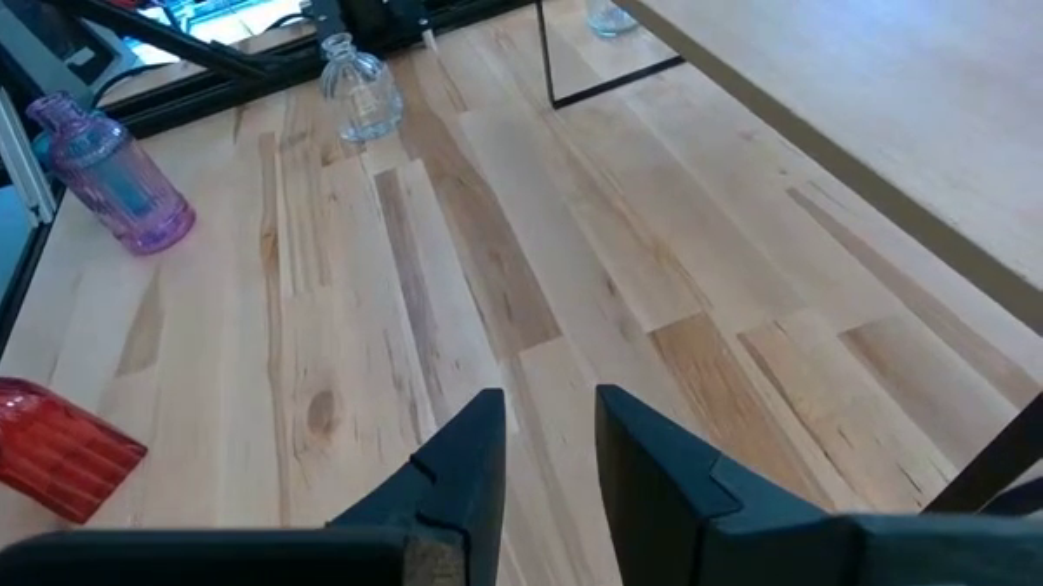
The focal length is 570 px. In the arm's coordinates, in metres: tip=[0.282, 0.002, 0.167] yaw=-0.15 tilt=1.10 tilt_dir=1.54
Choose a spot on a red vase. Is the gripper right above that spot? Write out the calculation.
Red vase: pixel (37, 442)
Spot straight below the gripper: below the image
Offset right in the image ≈ -0.288 m
Offset up in the image ≈ 0.086 m
Image right, in the arm's axes = (cos(yaw), sin(yaw)) = (cos(-0.15), sin(-0.15)) = (0.989, -0.149)
Image up, in the arm's axes = (-sin(yaw), cos(yaw)) = (0.149, 0.989)
Move = offset right × image right + offset up × image up = -0.288 × (0.989, -0.149) + 0.086 × (0.149, 0.989) = (-0.272, 0.128) m
New position = tip + move = (0.282, 0.002) + (-0.272, 0.128) = (0.010, 0.130) m
Distance to move = √((-0.272)² + 0.128²) = 0.301 m
Lined up (within 0.02 m)? 0.301 ≥ 0.02, so no
